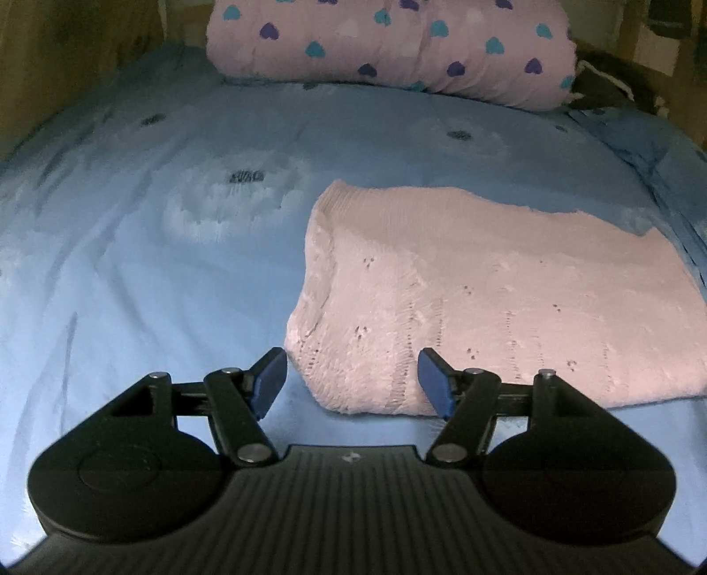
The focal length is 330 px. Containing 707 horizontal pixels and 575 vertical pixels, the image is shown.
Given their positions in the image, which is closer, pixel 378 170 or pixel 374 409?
pixel 374 409

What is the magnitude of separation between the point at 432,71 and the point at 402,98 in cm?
9.6

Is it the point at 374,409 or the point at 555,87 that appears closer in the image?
the point at 374,409

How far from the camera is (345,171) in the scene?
1.257 ft

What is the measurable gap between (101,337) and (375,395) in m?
0.22

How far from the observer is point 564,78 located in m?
0.53

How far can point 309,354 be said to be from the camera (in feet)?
0.55

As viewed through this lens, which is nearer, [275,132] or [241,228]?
[241,228]

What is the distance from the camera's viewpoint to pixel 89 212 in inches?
12.34

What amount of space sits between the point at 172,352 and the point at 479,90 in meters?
0.74

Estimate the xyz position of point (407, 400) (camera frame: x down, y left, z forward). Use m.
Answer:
(0.065, -0.028, 0.167)

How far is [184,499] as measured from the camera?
0.04 metres

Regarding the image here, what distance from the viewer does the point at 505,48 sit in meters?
0.51

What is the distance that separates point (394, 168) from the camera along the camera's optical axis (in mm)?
396

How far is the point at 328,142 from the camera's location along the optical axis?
440mm

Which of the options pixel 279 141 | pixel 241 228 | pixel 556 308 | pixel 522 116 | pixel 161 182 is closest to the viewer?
pixel 556 308

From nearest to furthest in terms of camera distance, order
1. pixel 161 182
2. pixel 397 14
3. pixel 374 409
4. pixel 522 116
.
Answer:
pixel 374 409
pixel 161 182
pixel 397 14
pixel 522 116

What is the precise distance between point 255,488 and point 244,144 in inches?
18.25

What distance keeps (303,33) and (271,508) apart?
0.73 m

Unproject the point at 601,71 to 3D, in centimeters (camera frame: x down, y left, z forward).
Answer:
(-68.4, -82.1, 70.1)

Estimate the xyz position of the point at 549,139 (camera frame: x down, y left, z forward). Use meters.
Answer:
(-0.279, -0.395, 0.546)

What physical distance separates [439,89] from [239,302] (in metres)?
0.64

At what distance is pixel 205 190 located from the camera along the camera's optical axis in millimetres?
342
